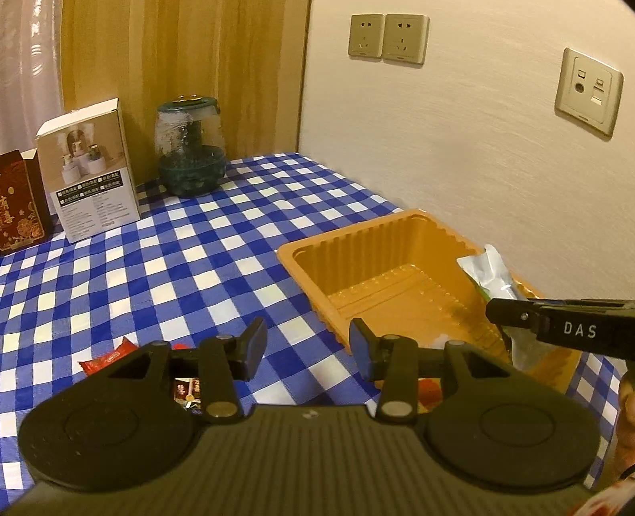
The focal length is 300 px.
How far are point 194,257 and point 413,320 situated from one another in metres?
0.27

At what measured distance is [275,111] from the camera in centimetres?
60.1

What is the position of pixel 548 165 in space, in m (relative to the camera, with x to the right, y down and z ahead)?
(0.292, -0.113, 0.278)

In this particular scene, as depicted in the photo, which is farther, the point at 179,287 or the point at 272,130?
the point at 272,130

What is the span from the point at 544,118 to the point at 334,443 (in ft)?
1.33

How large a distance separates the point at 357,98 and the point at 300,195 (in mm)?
217

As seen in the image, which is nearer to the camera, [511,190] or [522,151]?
[522,151]

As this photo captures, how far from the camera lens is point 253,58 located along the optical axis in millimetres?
496

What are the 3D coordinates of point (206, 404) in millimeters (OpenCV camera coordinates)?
(-26, 35, 61)

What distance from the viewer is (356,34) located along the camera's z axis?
0.43 metres

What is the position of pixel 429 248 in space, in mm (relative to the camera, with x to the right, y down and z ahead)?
(142, -12, 359)

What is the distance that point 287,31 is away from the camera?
49.7 cm

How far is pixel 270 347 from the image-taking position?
0.27 meters

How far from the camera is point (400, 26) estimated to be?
36.0 centimetres

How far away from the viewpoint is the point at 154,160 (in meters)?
0.49

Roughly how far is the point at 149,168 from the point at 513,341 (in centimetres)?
61.2

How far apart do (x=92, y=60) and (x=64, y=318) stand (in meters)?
0.42

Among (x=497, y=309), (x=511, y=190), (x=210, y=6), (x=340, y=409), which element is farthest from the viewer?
(x=210, y=6)

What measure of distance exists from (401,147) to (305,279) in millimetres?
333

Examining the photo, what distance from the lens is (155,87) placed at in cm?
41.5

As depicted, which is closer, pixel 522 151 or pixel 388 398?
pixel 388 398

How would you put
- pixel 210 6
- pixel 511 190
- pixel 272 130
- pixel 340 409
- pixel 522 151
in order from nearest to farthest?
pixel 340 409 < pixel 522 151 < pixel 511 190 < pixel 210 6 < pixel 272 130

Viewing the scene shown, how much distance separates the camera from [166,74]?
412mm
